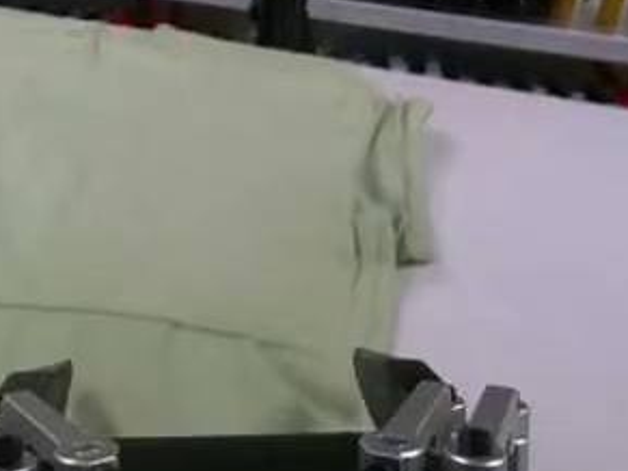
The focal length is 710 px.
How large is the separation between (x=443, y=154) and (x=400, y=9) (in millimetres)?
869

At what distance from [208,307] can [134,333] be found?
0.122 ft

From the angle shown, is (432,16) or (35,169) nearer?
(35,169)

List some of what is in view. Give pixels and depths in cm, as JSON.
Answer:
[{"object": "shirt", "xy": [42, 180], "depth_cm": 37.1}]

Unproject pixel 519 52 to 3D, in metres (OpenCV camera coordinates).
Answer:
(0.424, -0.386, 1.567)

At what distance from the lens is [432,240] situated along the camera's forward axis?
399mm

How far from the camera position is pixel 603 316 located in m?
0.367

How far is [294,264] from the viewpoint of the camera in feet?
1.156

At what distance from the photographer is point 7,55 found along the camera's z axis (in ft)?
1.713

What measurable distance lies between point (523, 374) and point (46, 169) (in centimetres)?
26.5

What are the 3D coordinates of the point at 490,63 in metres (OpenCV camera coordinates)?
(0.369, -0.367, 1.574)

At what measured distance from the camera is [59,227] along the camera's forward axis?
0.340 m

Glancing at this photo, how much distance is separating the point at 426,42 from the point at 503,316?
1.306 m

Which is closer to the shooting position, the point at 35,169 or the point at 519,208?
the point at 35,169

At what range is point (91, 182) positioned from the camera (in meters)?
0.382

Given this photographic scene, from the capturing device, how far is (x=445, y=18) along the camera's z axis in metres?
1.304

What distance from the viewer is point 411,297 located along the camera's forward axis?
35.0cm

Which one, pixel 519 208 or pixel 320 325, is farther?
pixel 519 208
